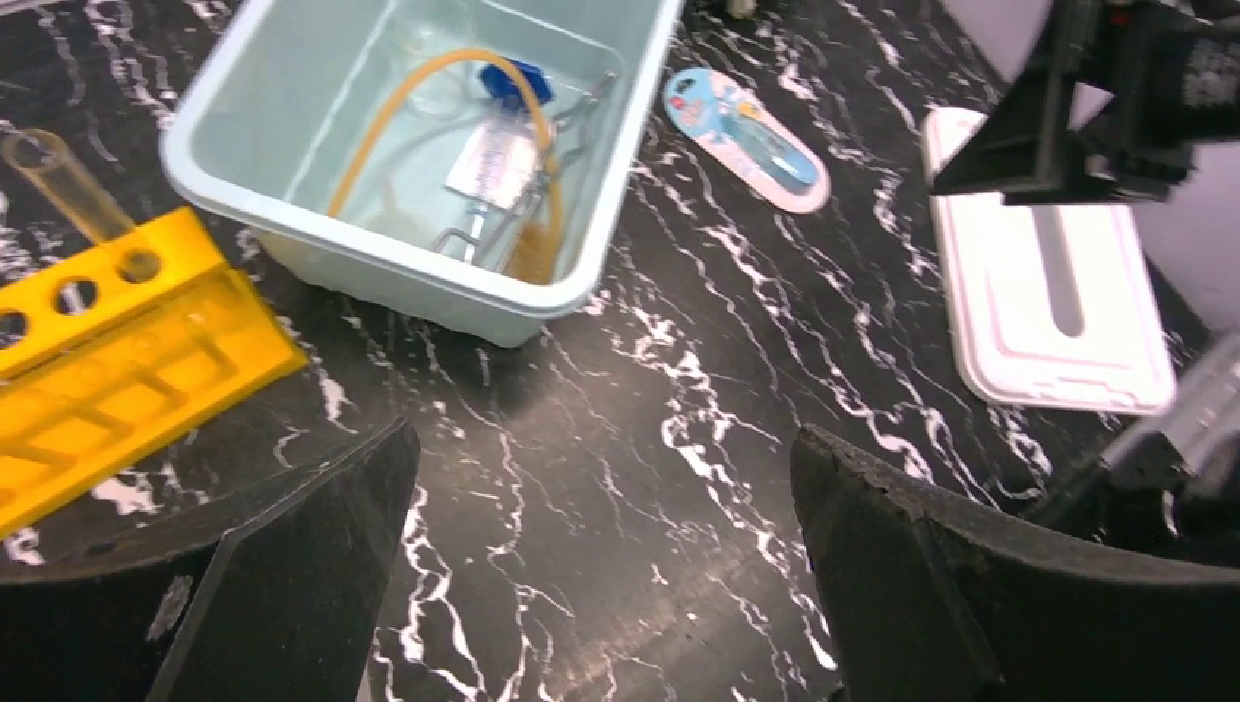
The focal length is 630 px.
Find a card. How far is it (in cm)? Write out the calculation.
Pixel: (746, 125)
Opposite edges: (671, 76), (826, 200)
Size in pixels = √((826 - 671)² + (200 - 76)²) = 198 px
Real size ≈ 17.3 cm
Distance from the camera = focal length × real size / size in pixels = 630 × 17.3 / 198 = 55.0 cm
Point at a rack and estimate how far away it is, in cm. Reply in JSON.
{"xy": [117, 351], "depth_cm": 34.3}
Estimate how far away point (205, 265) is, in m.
0.326
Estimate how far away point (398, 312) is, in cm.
43.6
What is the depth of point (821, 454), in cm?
12.8
